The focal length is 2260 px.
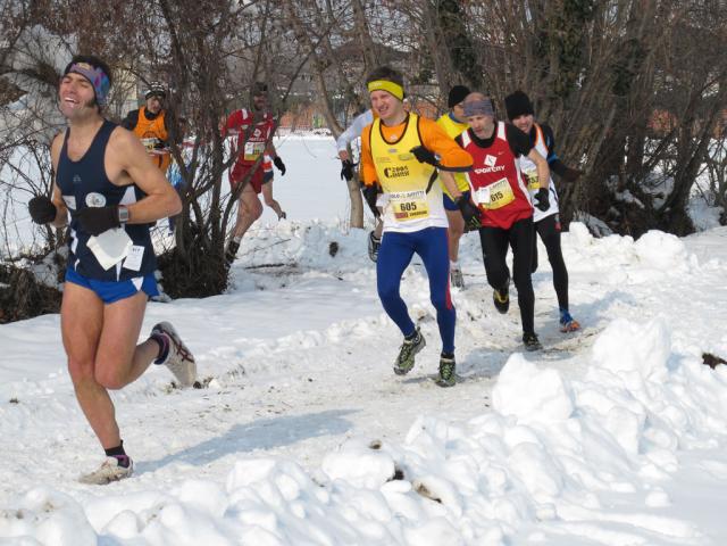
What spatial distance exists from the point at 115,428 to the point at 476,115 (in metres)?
6.12

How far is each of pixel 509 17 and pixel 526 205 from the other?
39.7ft

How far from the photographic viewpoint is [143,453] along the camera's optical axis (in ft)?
35.6

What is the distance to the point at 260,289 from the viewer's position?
2272cm

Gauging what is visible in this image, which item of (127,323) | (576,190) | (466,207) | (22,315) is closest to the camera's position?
(127,323)

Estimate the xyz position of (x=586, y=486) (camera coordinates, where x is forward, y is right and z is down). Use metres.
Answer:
(9.63, 0.95, 0.91)

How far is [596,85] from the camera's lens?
3019 centimetres

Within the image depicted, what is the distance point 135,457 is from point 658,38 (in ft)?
71.2

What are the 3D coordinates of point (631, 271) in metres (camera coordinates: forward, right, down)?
(22.84, 2.71, -0.02)

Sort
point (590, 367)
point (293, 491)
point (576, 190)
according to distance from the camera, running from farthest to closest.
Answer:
1. point (576, 190)
2. point (590, 367)
3. point (293, 491)

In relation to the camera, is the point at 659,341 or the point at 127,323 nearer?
the point at 127,323

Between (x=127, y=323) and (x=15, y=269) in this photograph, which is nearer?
(x=127, y=323)

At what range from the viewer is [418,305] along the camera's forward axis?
18594mm

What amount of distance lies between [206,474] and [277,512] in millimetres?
2146

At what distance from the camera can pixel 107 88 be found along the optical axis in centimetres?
977

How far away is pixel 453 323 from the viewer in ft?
47.5

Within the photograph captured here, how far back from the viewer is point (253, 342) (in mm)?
16328

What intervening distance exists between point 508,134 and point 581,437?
564cm

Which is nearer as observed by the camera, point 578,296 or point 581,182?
point 578,296

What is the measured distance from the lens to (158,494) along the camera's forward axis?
7777 millimetres

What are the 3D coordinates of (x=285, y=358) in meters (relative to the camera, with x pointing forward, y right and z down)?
(15.73, -0.54, 0.60)

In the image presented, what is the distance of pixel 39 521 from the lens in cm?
702

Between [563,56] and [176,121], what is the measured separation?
30.0 feet
